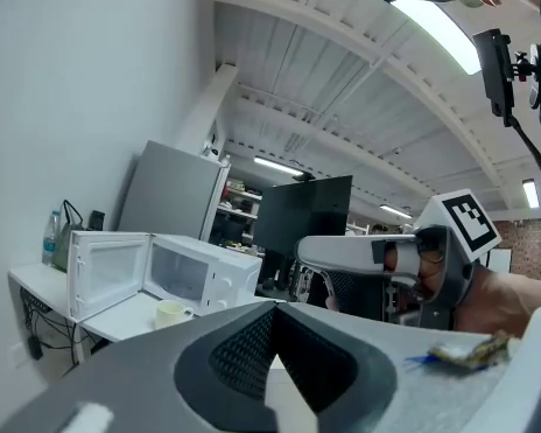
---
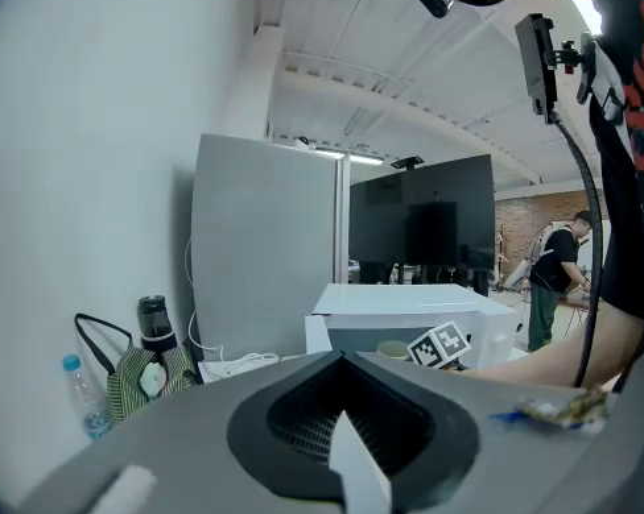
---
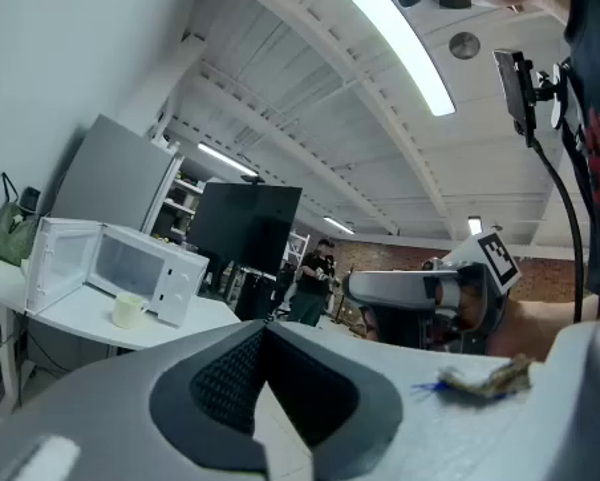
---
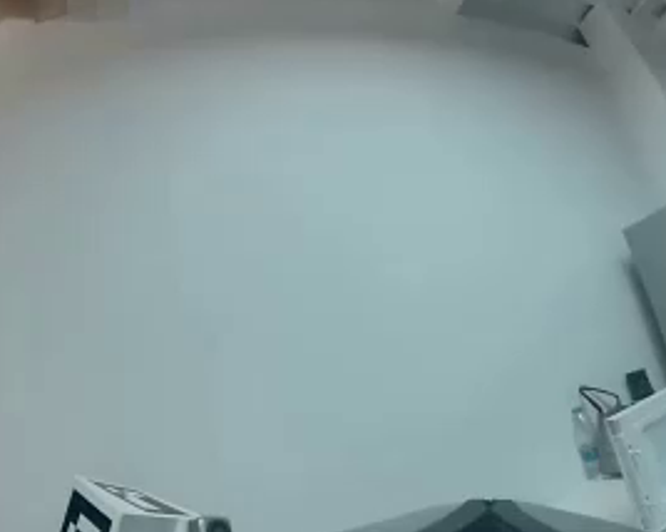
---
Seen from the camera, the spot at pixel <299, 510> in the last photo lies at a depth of 0.80 meters.
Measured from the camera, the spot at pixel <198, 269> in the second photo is 0.61 meters away.
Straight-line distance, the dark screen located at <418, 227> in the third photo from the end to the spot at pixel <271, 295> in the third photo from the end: 1.08 meters.
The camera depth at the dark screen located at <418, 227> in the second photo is 1.27 meters.
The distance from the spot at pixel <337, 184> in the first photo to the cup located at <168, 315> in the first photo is 1.29 meters.
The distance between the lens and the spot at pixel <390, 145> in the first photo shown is 2.33 meters.
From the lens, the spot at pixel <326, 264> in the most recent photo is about 1.05 meters away.
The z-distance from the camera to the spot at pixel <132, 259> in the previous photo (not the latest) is 0.79 meters.
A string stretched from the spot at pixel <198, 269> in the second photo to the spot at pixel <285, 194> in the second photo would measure 0.38 meters.
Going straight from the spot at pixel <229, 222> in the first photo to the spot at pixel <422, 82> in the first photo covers 3.56 meters.
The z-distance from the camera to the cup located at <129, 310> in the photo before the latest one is 0.48 meters.
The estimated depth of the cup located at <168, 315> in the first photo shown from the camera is 0.46 meters.
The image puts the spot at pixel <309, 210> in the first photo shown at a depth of 1.48 meters.
